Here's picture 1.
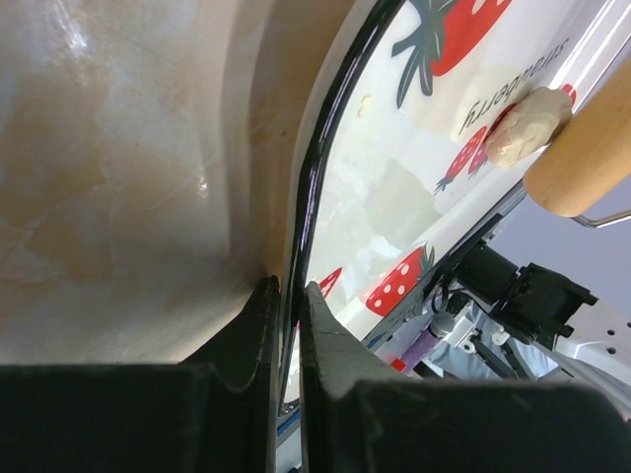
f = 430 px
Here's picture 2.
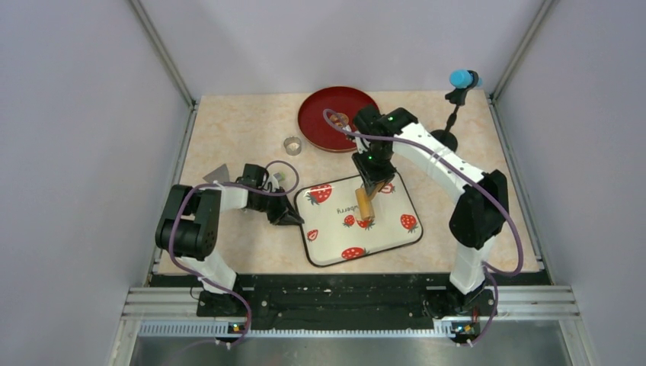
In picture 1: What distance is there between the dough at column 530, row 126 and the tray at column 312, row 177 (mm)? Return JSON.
{"estimate_mm": 172}

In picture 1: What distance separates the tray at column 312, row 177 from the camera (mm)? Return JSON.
{"estimate_mm": 116}

